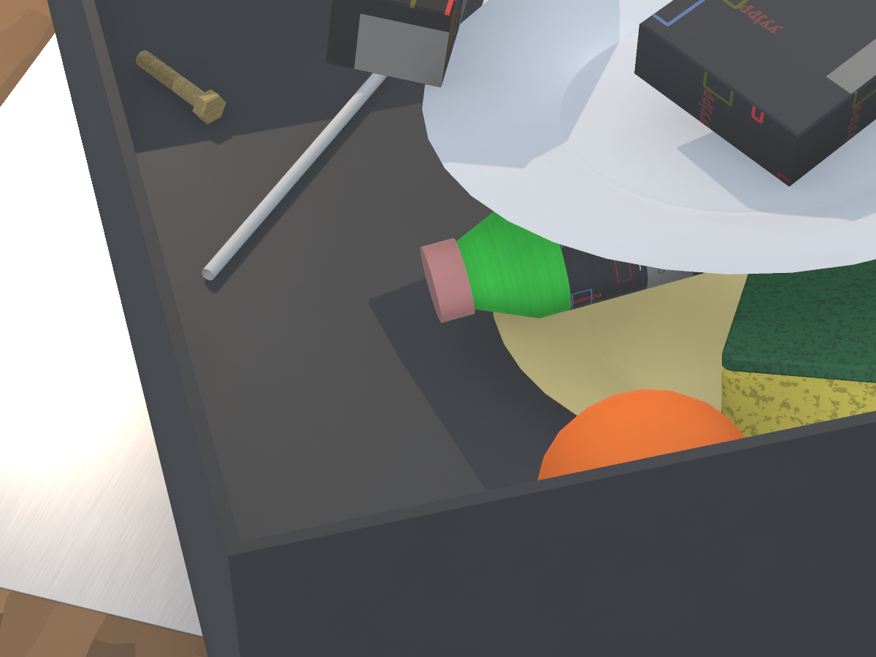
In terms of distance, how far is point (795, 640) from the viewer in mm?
722

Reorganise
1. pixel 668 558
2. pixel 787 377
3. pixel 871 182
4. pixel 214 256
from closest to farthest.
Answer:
pixel 668 558 → pixel 787 377 → pixel 871 182 → pixel 214 256

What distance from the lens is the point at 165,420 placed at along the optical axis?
0.807 m

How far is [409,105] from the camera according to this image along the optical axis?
1.047m

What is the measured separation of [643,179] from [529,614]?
254 mm

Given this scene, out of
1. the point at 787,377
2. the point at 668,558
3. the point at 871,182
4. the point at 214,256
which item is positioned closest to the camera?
the point at 668,558

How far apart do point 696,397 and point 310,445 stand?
0.146 m

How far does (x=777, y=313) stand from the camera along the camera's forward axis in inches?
33.19

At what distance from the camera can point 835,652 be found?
73.1cm

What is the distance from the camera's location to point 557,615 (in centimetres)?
68.5

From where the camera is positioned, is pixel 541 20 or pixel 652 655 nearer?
pixel 652 655

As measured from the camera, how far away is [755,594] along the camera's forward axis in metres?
0.702

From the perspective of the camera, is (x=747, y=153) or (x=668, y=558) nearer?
(x=668, y=558)

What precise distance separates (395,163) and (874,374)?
282 mm

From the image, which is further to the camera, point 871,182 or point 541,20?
point 541,20

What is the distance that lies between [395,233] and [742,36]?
0.580ft

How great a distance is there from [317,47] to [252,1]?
48mm

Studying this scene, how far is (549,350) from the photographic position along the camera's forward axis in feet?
2.990

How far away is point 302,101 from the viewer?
3.446ft

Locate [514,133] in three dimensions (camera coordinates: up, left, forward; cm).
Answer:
(7.4, -2.9, 91.0)

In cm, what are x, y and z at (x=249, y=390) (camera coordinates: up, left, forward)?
(-2.4, 7.2, 91.8)

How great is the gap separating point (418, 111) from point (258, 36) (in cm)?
9.3

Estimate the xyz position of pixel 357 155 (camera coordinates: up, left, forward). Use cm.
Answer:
(7.4, 3.4, 102.2)
